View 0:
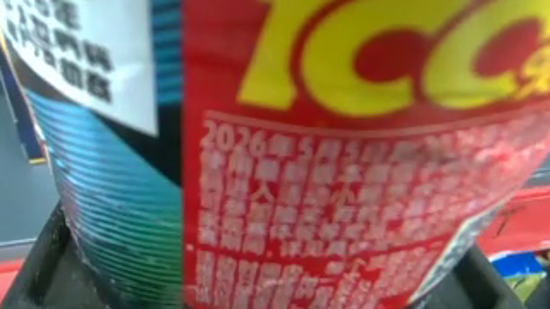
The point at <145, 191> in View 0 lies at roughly 0.051 m from the camera.
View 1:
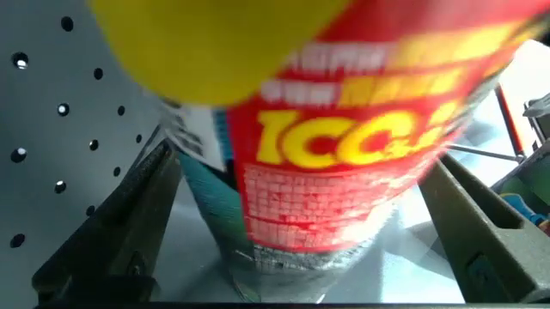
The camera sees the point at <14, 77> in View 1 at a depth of 0.096 m.
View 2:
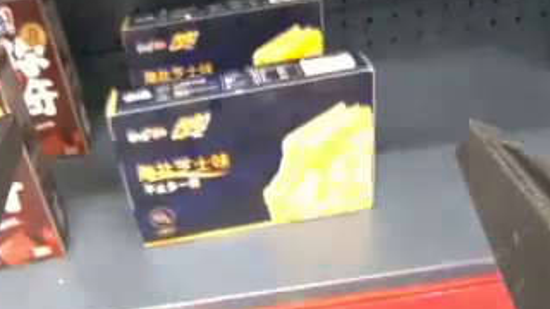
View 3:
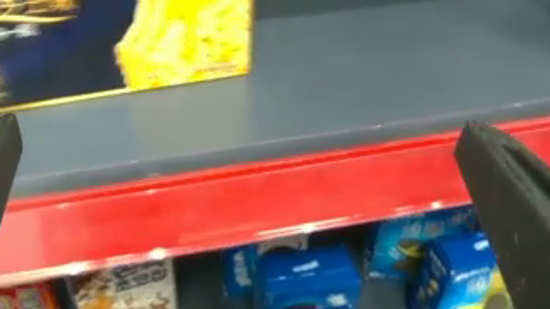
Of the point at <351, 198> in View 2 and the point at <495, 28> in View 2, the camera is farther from the point at <495, 28> in View 2.
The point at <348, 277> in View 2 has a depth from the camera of 0.349 m.
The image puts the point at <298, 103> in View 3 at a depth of 0.318 m.
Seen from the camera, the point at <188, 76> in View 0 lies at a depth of 0.041 m.
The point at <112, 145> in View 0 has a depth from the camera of 0.048 m.
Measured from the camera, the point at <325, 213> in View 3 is 0.306 m away.
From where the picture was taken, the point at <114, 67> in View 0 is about 0.041 m away.
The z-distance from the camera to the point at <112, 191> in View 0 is 0.052 m.
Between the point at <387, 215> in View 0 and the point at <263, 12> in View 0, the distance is 0.023 m.
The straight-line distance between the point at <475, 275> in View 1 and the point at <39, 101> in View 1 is 0.157 m.
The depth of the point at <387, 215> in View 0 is 0.051 m.
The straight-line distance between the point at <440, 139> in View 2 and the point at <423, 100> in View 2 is 0.061 m.
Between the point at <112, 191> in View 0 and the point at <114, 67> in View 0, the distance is 0.015 m.
